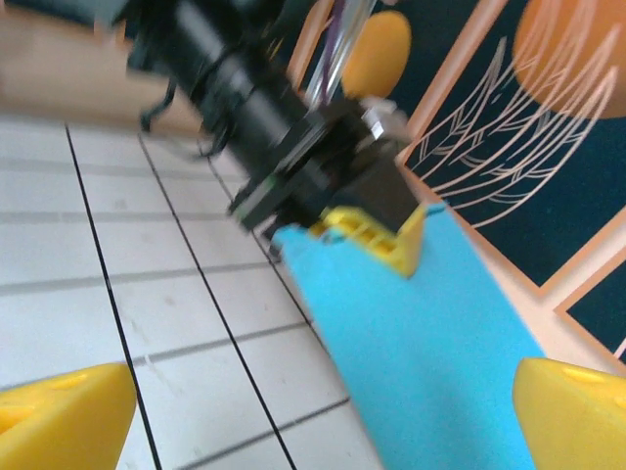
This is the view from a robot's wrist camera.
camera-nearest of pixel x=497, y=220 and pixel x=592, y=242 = pixel x=592, y=242
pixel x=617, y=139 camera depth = 18.4 in
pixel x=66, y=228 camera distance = 16.4 in
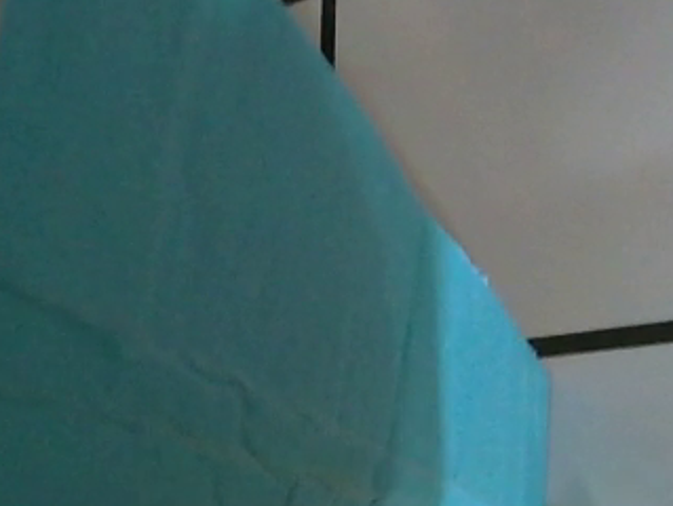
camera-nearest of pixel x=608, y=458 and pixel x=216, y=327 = pixel x=216, y=327
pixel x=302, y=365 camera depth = 2.9 in
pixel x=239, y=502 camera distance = 2.6 in
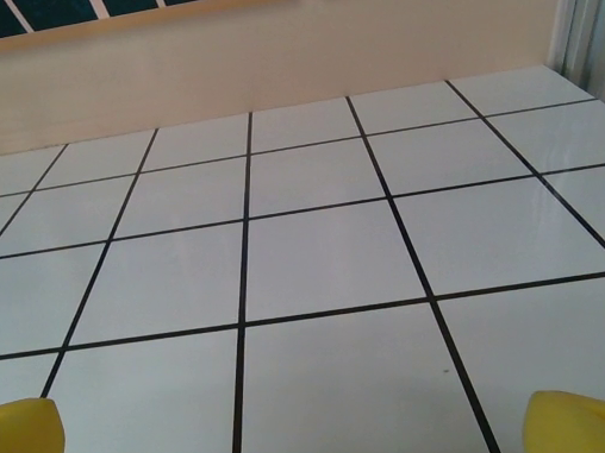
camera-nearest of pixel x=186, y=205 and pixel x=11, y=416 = pixel x=11, y=416
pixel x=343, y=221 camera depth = 12.2 in
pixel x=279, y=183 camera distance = 14.3 in
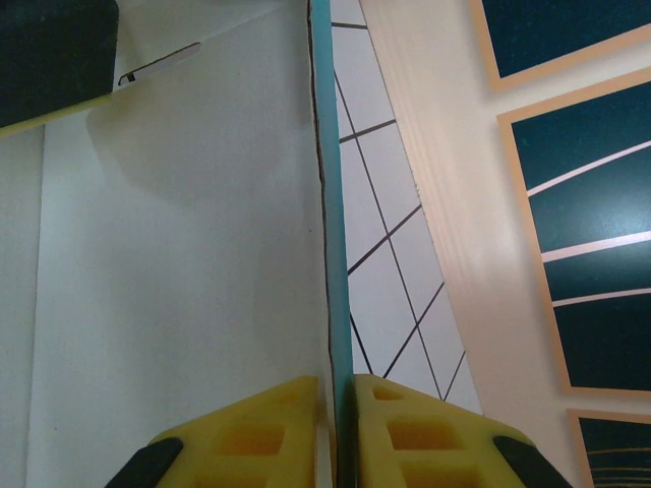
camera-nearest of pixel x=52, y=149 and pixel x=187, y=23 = pixel x=187, y=23
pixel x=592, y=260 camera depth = 15.6 in
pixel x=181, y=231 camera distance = 4.6 in
